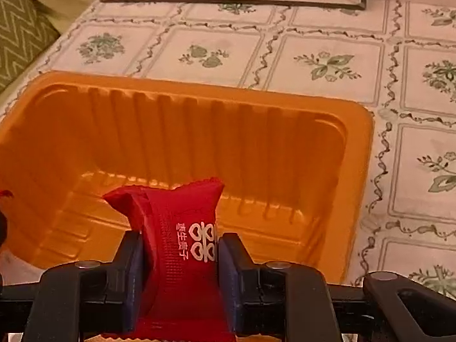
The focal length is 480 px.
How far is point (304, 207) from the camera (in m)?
0.27
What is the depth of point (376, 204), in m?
0.26
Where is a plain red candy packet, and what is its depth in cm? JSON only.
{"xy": [179, 251], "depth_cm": 13.8}
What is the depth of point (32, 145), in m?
0.30
